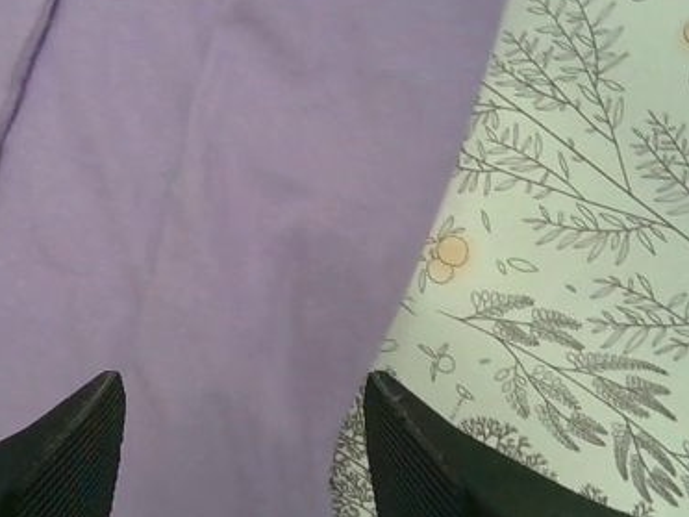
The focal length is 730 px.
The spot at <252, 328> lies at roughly 247 millimetres from the camera.
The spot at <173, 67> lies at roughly 255 millimetres from the camera.
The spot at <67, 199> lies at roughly 259 millimetres from the camera.
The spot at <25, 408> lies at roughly 258 millimetres from the camera.
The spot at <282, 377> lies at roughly 246 millimetres from the camera.
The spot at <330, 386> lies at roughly 244 millimetres from the camera.
